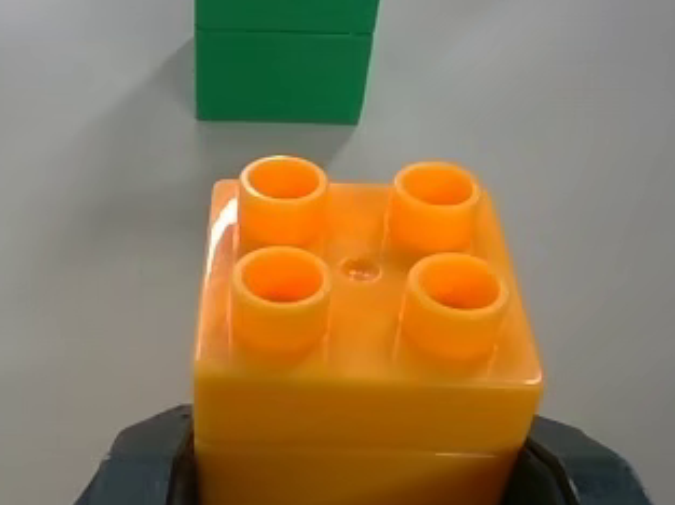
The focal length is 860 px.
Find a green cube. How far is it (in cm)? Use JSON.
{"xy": [253, 76], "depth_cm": 15.7}
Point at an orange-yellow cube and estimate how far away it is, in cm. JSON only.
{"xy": [369, 378], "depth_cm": 7.6}
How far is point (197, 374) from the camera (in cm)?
7.7
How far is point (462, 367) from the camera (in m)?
0.077
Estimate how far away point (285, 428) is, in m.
0.079
